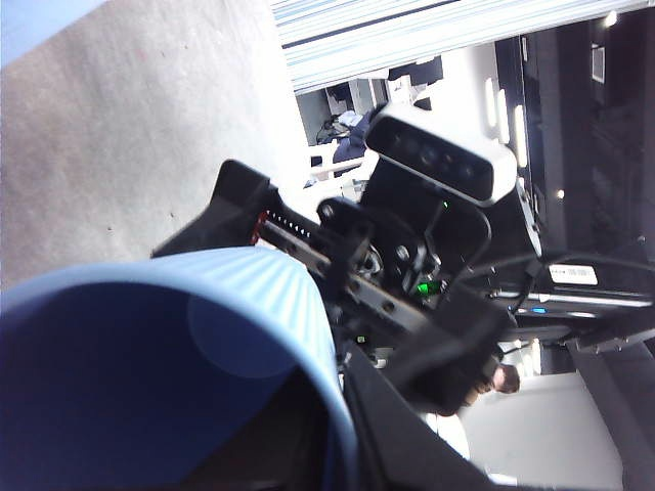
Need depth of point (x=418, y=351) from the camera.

I'd estimate 7.3in.

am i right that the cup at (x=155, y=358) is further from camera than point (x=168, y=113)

Nope.

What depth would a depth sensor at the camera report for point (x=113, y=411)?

Around 4.8in.

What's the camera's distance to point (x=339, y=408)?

Around 3.2in.

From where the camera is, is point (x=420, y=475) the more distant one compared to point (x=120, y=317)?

Nope.

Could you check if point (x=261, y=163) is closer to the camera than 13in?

Nope.

